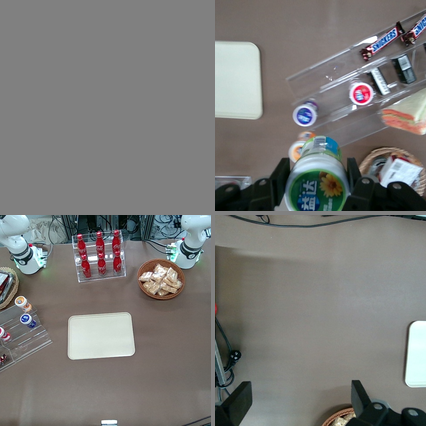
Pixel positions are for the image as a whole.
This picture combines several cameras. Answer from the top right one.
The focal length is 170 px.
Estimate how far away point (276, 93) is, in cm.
59.6
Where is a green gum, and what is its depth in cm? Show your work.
Location: (316, 180)
Edge pixels: (290, 173), (346, 173)
Size in the image = 346 - 290 = 56 px
True size ≈ 4.6 cm
Depth = focal length * true size / size in the image = 170 * 4.6 / 56 = 14.0 cm
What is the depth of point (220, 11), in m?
0.55
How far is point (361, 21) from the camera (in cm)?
53.1
